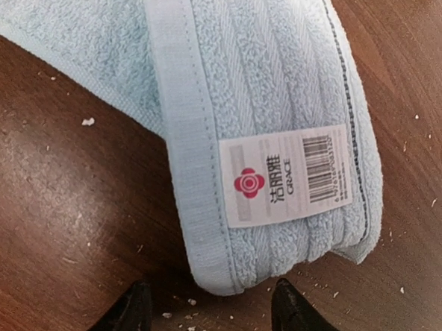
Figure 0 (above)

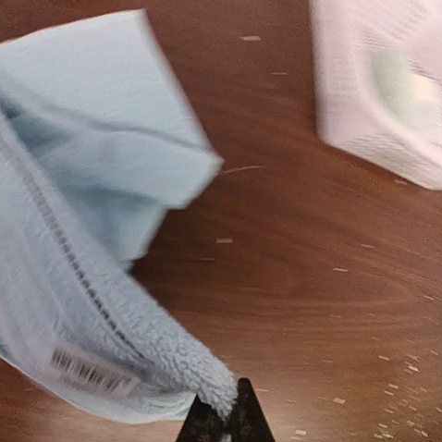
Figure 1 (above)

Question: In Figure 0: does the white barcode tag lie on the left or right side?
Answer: right

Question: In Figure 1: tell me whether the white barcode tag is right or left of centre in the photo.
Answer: left

